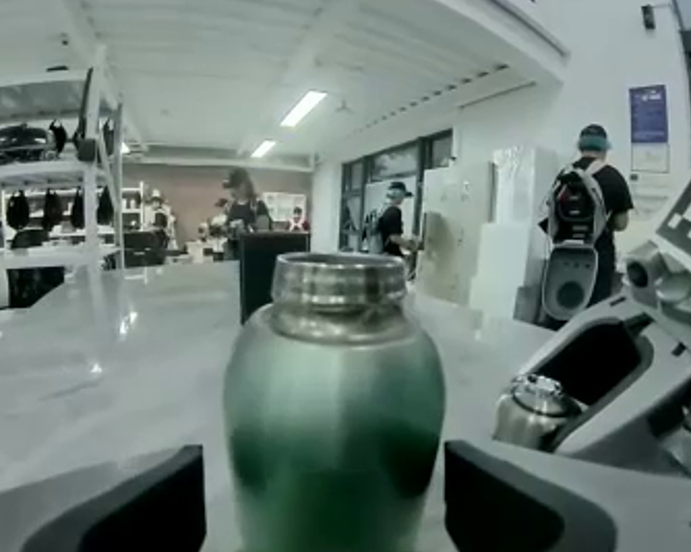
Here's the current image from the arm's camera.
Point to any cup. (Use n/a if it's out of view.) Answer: <336, 439>
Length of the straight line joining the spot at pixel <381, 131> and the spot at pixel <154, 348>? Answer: Approximately 5.36 metres
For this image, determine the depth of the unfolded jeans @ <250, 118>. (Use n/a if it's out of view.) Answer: n/a
